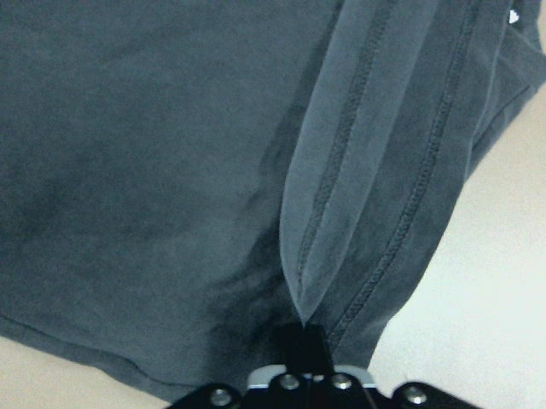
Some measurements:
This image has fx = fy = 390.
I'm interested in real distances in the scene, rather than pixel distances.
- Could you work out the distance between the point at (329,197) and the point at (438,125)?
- 6.5 centimetres.
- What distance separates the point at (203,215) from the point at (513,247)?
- 17.6 centimetres.
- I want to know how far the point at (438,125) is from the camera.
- 18.7 centimetres.
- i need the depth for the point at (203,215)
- 16.2 centimetres.
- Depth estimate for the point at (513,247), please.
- 22.2 centimetres.
